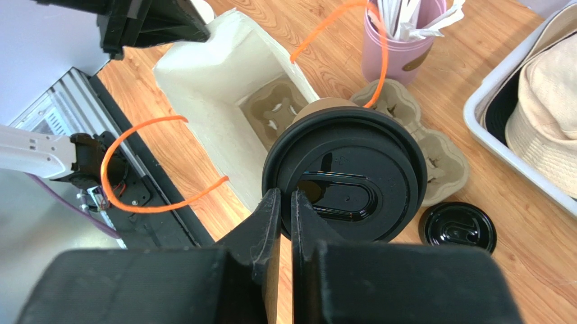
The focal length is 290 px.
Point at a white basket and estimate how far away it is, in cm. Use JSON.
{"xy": [493, 80], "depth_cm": 40.1}
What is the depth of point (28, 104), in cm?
71.5
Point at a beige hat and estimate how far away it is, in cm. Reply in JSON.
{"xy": [542, 124], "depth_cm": 36.3}
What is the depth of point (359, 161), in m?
0.143
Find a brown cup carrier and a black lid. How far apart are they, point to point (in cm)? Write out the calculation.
Brown cup carrier: pixel (447, 164), depth ≈ 45.3 cm
Black lid: pixel (345, 155), depth ≈ 14.3 cm
Gap in the image plane ≈ 22.6 cm
Depth gap = 45.3 - 14.3 = 31.0 cm
Distance = √(gap in the image plane² + depth gap²) = √(22.6² + 31.0²) = 38.4 cm
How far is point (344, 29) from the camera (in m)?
0.577
